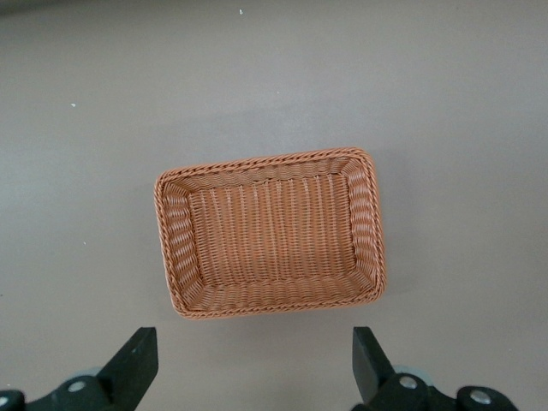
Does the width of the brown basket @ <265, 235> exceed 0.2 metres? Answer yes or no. yes
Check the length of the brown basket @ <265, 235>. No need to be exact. It's about 34 centimetres long.
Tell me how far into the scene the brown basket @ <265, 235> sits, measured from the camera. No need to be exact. That's 57 centimetres.
